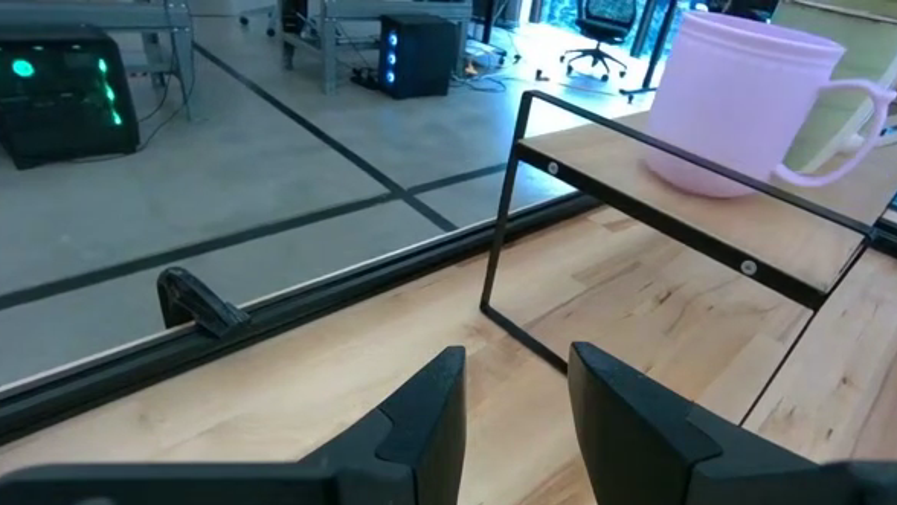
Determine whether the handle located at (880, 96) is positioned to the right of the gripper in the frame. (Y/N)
Y
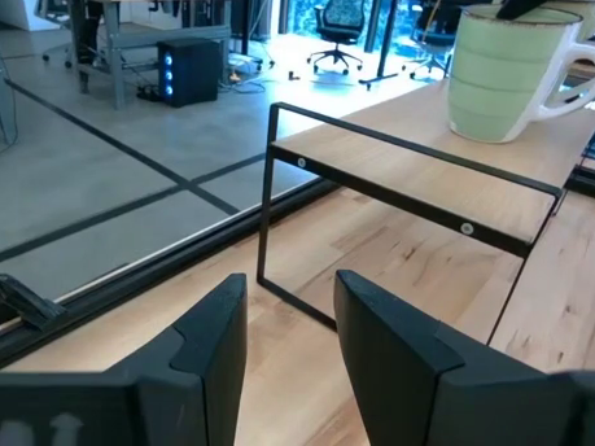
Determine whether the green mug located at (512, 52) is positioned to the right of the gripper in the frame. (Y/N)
Y
